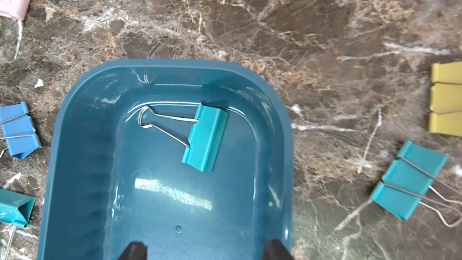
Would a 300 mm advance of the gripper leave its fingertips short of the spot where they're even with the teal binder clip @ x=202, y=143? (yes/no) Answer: No
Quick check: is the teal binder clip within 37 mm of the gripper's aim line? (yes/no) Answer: Yes
